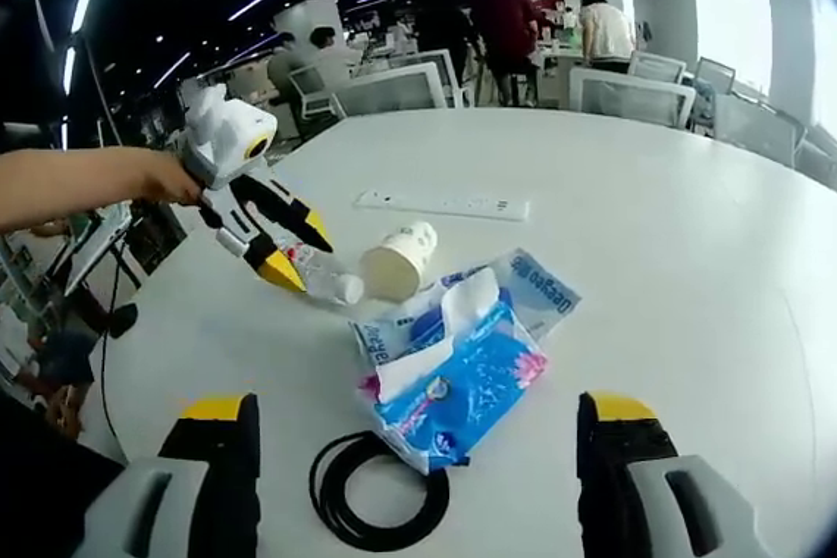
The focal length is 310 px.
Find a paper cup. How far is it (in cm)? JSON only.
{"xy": [395, 265], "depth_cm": 34.4}
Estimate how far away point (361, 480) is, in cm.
21.4
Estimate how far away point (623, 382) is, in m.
0.228
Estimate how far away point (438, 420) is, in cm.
20.4
